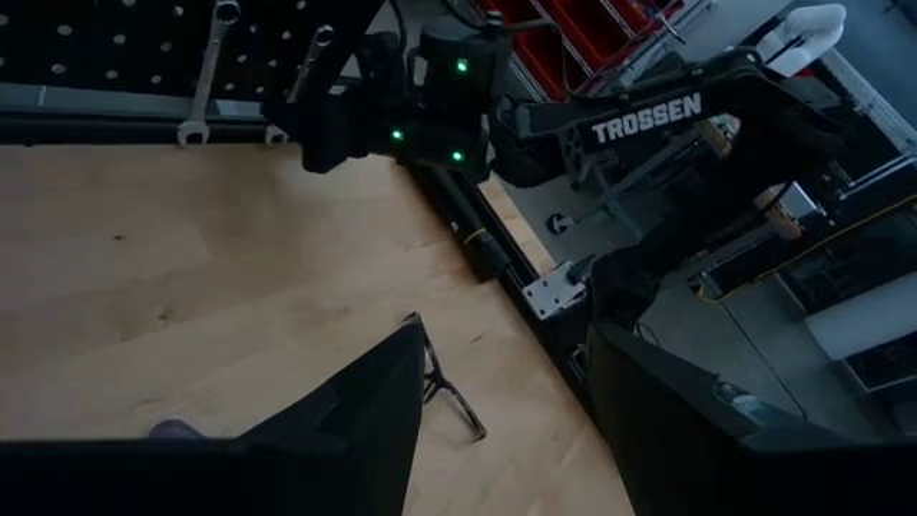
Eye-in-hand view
Would the part of the peg board seen at (x=119, y=45) be in the half of this photo touching the neighbouring image if the neighbour went on the left? yes
For someone standing in front of the camera and facing it, is the peg board seen at (x=119, y=45) to their left or right? right
